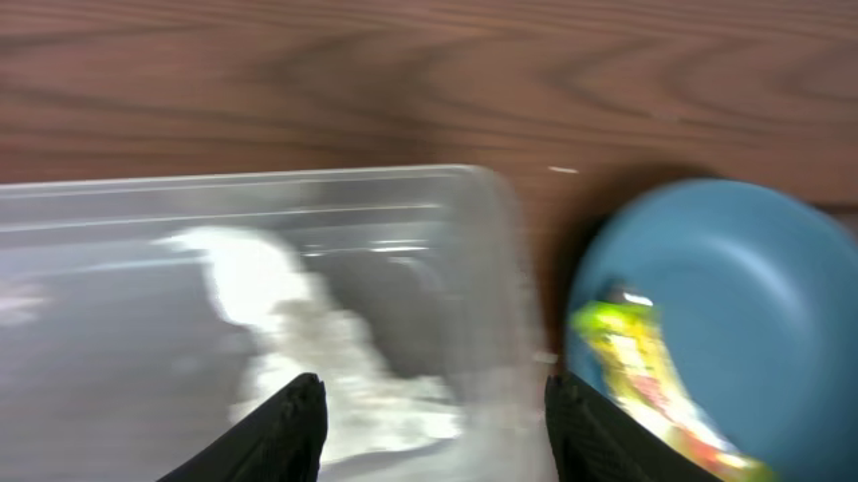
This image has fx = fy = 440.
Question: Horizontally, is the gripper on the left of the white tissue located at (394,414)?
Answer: No.

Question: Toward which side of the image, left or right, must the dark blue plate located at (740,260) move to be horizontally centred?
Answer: Left.

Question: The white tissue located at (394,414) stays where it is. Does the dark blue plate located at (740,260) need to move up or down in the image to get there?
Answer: Down.

